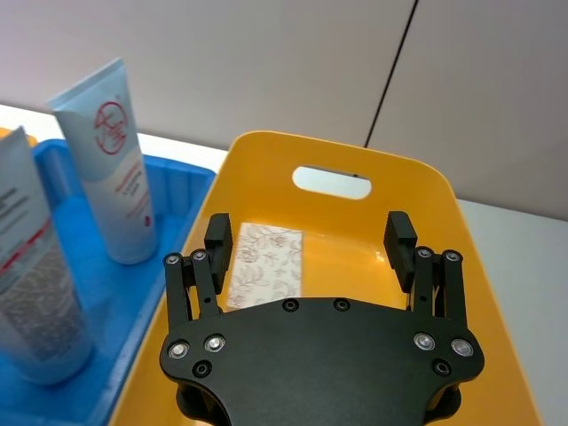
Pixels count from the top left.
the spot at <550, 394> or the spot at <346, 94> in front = spot at <550, 394>
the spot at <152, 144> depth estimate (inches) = 19
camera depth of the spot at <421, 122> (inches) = 17
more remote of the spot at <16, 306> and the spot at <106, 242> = spot at <106, 242>
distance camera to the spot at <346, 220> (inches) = 15
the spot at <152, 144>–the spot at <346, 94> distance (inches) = 11
